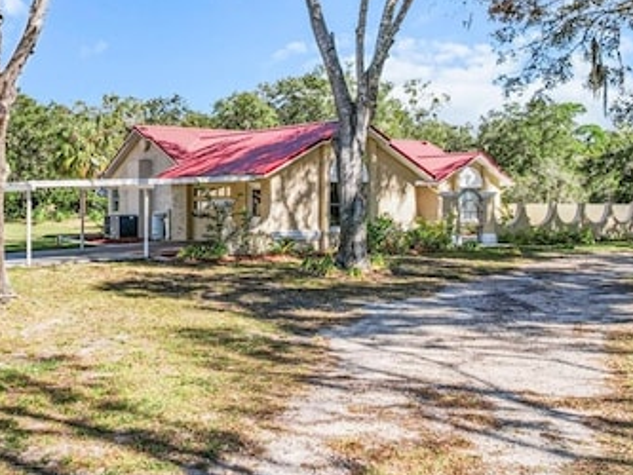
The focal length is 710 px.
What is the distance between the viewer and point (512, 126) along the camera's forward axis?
41.0m

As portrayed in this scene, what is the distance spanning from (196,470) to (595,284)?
12363mm

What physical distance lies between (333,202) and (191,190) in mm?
4684

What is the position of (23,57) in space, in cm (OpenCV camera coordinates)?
(-438, -269, 1001)

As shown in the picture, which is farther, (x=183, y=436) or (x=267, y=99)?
(x=267, y=99)

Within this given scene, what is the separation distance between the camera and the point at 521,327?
10.4m

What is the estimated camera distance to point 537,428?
6.00m

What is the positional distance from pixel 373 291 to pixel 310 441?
8.41 metres

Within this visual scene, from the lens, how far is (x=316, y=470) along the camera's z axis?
496cm

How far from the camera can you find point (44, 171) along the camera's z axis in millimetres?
39779

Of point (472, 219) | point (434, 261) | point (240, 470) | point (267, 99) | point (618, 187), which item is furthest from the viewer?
point (267, 99)

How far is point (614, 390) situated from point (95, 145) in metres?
34.0

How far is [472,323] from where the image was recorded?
10.6 meters

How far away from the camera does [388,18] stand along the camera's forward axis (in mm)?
15989

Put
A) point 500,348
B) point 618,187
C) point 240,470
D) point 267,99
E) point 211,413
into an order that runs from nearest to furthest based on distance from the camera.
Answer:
point 240,470 < point 211,413 < point 500,348 < point 618,187 < point 267,99

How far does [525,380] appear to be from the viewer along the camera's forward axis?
751 cm

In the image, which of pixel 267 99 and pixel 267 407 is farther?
pixel 267 99

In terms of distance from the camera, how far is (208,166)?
21528 millimetres

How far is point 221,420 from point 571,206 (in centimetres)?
2590

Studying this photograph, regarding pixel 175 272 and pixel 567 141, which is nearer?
pixel 175 272

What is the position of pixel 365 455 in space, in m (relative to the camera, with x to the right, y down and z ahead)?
(0.32, 1.53, 5.27)

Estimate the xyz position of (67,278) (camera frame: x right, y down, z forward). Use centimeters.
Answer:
(-529, 88, 1463)

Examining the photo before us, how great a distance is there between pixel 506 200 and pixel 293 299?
2494 centimetres
